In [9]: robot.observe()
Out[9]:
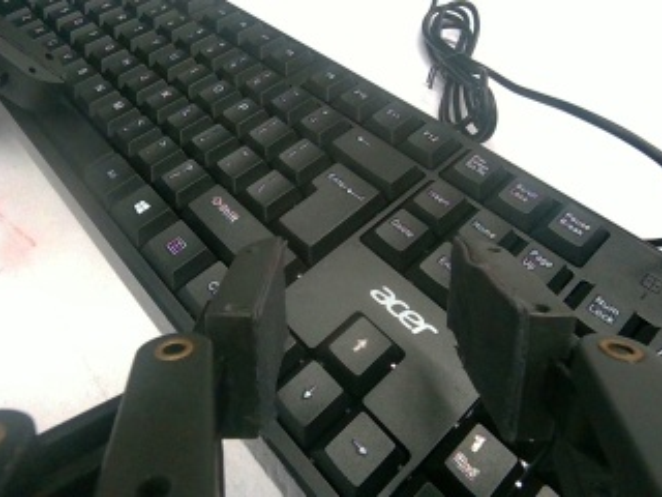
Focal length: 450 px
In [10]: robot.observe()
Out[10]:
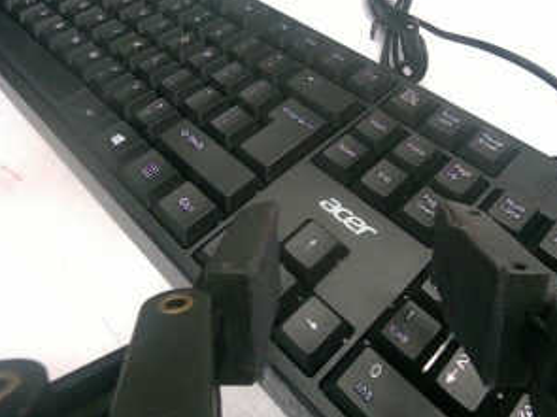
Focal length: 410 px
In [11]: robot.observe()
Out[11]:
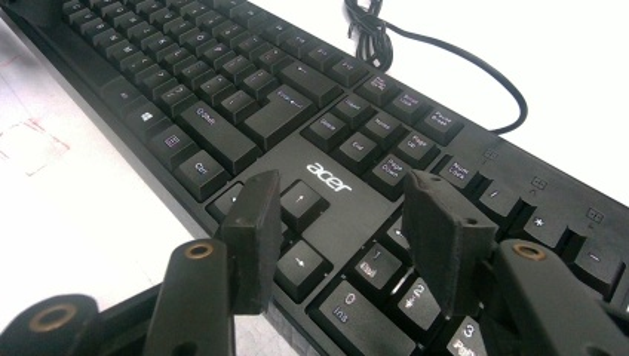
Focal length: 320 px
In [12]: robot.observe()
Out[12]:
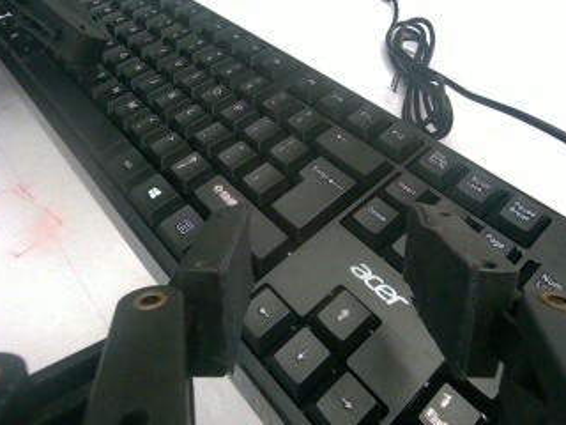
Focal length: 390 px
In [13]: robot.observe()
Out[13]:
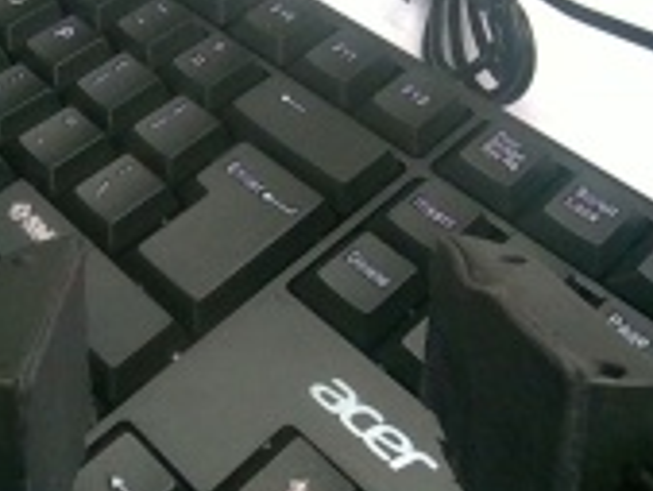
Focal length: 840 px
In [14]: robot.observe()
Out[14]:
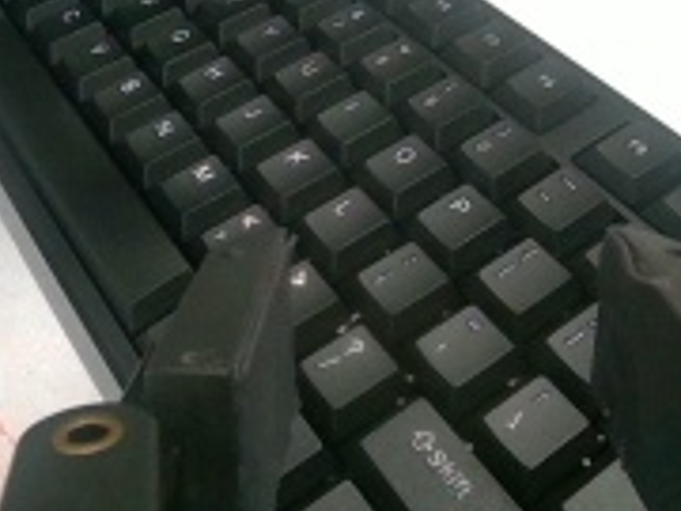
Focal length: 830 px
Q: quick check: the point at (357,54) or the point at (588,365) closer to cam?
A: the point at (588,365)
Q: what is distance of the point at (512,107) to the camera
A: approximately 18.8 centimetres
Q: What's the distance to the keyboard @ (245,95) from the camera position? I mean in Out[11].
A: approximately 16.9 centimetres
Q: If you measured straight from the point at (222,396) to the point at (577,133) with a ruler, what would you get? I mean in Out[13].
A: approximately 11.7 centimetres
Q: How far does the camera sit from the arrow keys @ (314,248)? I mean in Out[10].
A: approximately 13.4 centimetres
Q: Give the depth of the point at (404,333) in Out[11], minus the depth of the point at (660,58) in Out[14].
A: -11.6 centimetres
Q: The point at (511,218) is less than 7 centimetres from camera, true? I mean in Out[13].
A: nope
